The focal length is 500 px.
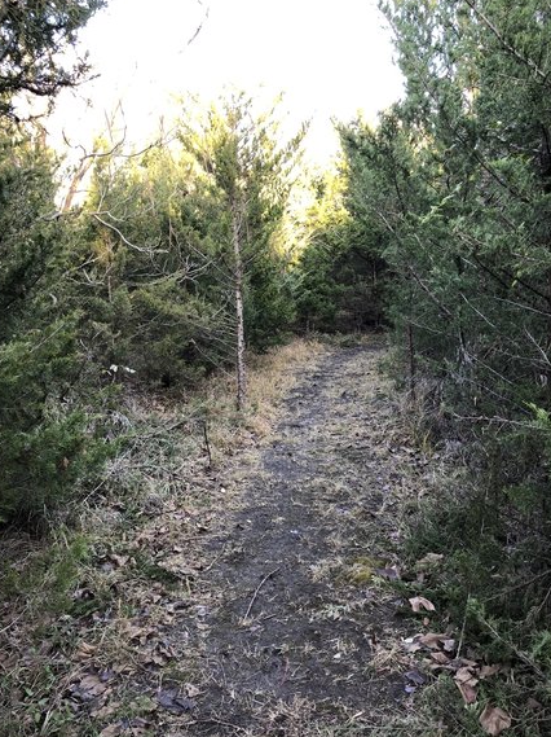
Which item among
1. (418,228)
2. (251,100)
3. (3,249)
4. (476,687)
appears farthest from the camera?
(251,100)

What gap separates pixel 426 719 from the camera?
266cm

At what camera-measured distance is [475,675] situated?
2.85m

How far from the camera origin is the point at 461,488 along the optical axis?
4525 mm

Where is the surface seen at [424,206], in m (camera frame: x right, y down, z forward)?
(1.77, -1.92, 5.93)

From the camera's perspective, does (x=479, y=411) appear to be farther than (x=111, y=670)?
Yes

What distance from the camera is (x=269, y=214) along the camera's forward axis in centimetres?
881

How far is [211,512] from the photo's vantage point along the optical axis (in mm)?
5325

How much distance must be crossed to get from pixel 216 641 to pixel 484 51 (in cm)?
422

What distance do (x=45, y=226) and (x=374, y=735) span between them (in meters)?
4.40

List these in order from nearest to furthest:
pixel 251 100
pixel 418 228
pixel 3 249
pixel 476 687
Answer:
pixel 476 687 < pixel 3 249 < pixel 418 228 < pixel 251 100

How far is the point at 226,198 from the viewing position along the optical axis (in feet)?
27.2

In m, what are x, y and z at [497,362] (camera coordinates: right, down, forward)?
(1.76, -0.05, 3.96)

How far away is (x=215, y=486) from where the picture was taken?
592 cm

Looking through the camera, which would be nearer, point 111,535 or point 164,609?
point 164,609

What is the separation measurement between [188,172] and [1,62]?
6.09 m

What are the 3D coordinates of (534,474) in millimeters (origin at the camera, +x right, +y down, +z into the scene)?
(1700, 695, 3276)

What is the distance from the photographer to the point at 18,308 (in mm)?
3455

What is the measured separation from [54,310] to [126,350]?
2.93 meters

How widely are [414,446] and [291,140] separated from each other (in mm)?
5389

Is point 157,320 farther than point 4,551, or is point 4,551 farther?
point 157,320

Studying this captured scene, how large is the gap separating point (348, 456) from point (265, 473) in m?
1.17

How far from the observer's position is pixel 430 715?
2.68m
